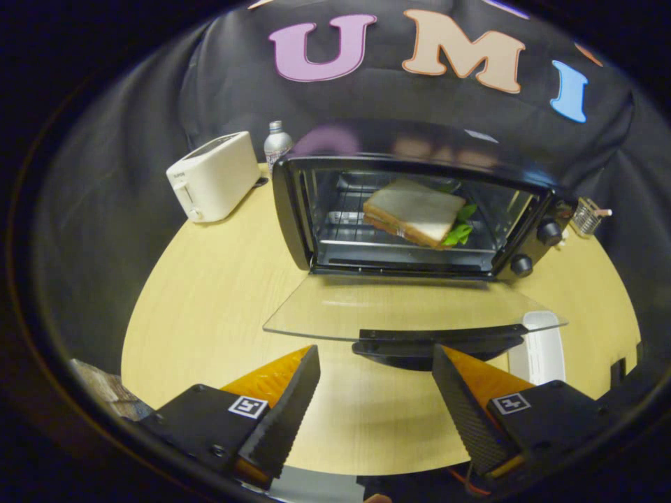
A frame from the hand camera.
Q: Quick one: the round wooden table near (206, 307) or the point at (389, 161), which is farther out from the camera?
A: My answer is the round wooden table near (206, 307).
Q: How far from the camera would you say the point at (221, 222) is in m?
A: I'd estimate 0.460 metres.
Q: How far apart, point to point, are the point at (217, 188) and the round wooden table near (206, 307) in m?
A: Just about 0.262 metres.
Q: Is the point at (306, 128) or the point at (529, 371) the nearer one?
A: That would be the point at (529, 371).
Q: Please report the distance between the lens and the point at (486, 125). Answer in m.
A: Close to 0.454 metres.
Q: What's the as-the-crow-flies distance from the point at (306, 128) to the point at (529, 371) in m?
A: My estimate is 0.794 metres.
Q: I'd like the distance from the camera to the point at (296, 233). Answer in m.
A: 0.258 metres or so.
